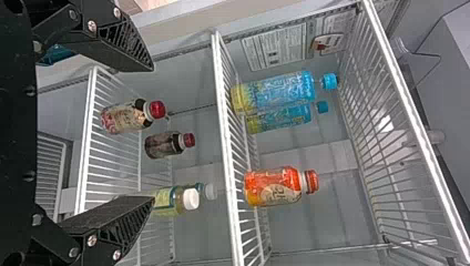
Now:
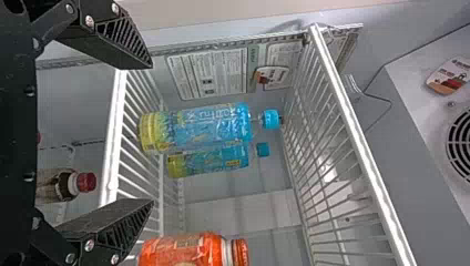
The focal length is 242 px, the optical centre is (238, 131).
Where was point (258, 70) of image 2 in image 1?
[316, 39]
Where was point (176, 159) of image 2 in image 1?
[253, 119]
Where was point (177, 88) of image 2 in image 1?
[248, 62]
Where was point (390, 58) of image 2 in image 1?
[450, 8]
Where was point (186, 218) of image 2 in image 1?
[261, 166]
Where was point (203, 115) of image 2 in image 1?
[277, 83]
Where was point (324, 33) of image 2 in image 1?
[375, 1]
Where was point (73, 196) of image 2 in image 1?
[182, 150]
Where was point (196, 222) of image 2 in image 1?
[269, 168]
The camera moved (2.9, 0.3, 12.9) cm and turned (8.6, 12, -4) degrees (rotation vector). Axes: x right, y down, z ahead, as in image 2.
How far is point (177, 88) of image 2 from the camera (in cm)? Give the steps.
In image 1: (248, 62)
Lens distortion: small
Without the rotation = (248, 62) rotated by (-8.6, -12, 4) degrees = (201, 99)
Disparity in x = 201 − 177 = 24 px
Pixels from centre = 201 − 238 = -37 px
Depth = (focal length × move right − pixels from centre × move ahead) ÷ disparity = (242 × 2.9 − (-37) × 12.9) ÷ 24 = (701.8 − (-477.3)) ÷ 24 = 1179.1 ÷ 24 = 49.1 cm
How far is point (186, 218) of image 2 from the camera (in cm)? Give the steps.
In image 1: (261, 166)
Lens distortion: small
Without the rotation = (261, 166) rotated by (-8.6, -12, 4) degrees = (206, 204)
Disparity in x = 206 − 186 = 20 px
Pixels from centre = 206 − 238 = -32 px
Depth = (focal length × move right − pixels from centre × move ahead) ÷ disparity = (242 × 2.9 − (-32) × 12.9) ÷ 20 = (701.8 − (-412.8)) ÷ 20 = 1114.6 ÷ 20 = 55.7 cm
